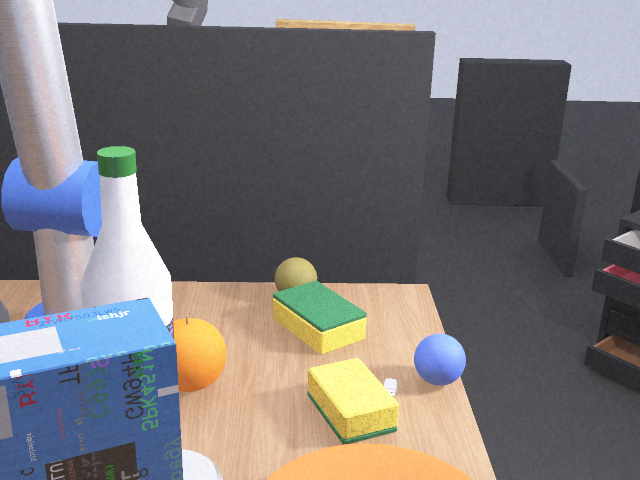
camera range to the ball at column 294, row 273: 102.0 centimetres
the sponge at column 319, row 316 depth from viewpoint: 93.7 centimetres
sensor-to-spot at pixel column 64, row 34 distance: 111.2 centimetres
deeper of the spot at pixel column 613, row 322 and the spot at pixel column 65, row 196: the spot at pixel column 613, row 322
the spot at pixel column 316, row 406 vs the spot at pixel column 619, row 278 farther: the spot at pixel column 619, row 278
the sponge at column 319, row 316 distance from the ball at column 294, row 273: 10.1 centimetres
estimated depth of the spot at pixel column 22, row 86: 76.9 centimetres
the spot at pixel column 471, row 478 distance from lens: 70.3 centimetres
